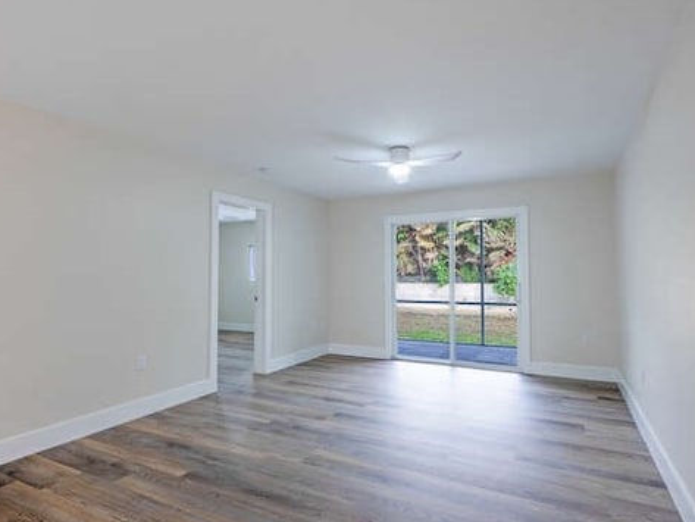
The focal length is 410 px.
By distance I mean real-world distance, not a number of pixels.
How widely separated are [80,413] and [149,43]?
2.74m

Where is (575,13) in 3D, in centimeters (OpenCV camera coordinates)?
(104, -112, 181)

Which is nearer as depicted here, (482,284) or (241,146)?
(241,146)

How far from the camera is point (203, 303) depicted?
4.35 m

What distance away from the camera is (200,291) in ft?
14.1

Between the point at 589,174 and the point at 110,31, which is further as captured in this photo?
the point at 589,174

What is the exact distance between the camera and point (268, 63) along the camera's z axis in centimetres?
233

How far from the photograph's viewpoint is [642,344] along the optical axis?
3039 mm

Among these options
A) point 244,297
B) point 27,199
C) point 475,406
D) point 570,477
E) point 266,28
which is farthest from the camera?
point 244,297

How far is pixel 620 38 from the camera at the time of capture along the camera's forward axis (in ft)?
6.56

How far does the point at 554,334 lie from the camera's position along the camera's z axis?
4.82 meters

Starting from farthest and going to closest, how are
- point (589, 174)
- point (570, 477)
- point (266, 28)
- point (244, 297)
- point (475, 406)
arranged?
point (244, 297)
point (589, 174)
point (475, 406)
point (570, 477)
point (266, 28)

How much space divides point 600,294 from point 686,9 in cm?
353

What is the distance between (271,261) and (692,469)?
439 centimetres

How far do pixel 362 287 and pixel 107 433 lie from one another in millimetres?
3633

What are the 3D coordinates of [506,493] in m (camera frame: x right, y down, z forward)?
(0.91, 1.32, 2.29)

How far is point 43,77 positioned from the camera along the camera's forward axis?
255 centimetres

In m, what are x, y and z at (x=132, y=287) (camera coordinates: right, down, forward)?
(-1.86, 0.23, 3.67)

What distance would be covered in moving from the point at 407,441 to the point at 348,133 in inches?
96.7

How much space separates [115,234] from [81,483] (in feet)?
6.16

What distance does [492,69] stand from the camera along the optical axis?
2.33 meters

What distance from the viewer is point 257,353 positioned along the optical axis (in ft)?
17.2

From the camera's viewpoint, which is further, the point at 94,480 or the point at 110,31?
the point at 94,480
